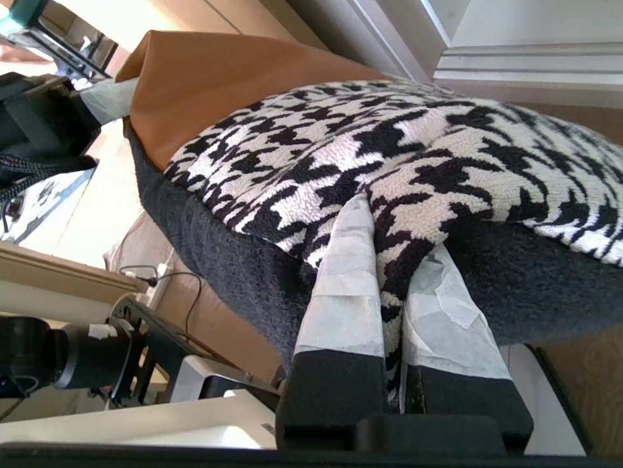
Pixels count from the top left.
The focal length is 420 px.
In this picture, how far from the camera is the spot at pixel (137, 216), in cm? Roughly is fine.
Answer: Approximately 207 centimetres
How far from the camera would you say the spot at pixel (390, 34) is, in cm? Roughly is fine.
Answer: Approximately 89 centimetres
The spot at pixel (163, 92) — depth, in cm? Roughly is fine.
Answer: Approximately 27 centimetres
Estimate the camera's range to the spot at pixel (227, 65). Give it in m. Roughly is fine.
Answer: Approximately 0.30 metres
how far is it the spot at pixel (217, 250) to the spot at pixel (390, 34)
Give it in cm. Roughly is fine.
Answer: Approximately 86 centimetres
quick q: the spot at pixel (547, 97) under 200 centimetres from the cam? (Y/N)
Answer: Y
